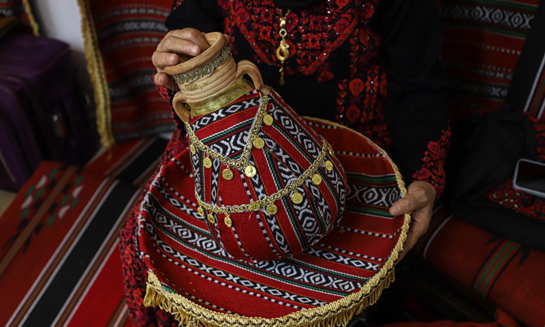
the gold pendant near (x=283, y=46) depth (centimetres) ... 116.2
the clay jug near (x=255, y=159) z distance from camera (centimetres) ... 88.2
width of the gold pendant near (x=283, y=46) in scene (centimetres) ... 1.8
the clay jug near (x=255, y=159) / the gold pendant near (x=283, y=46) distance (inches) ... 13.3
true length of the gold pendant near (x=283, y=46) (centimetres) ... 12.6
